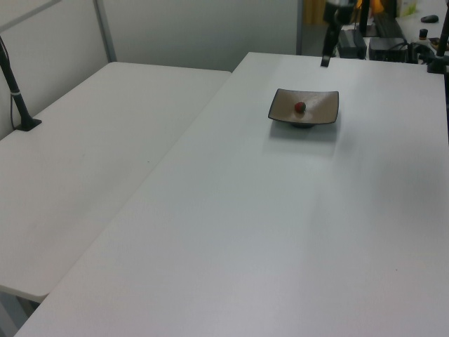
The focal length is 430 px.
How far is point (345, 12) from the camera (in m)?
1.111
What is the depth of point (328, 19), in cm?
113.4
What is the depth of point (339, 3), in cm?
109.2
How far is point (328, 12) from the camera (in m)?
1.126
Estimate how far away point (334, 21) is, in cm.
112.7
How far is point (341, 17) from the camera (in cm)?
111.7
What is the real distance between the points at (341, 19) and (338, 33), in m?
0.046
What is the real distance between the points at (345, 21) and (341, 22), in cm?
1.2
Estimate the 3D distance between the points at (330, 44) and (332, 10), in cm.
8.6
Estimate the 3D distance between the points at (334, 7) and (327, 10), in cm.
2.4
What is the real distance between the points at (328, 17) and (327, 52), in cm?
8.8
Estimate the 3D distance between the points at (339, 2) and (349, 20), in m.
0.064
